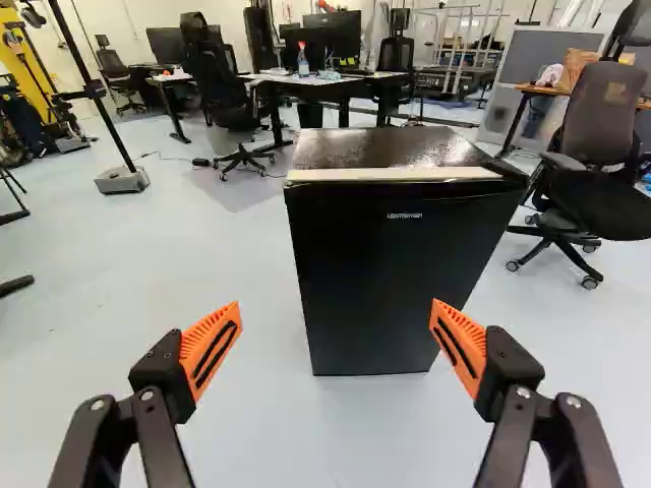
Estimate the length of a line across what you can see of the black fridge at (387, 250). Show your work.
Physical size ≈ 45.3 cm
Opposite edges: (294, 253), (494, 248)
Size in pixels = √((494 - 294)² + (253 - 248)²) = 200 px
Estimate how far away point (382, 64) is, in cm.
266.6
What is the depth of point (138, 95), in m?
5.065
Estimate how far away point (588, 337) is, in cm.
106.4
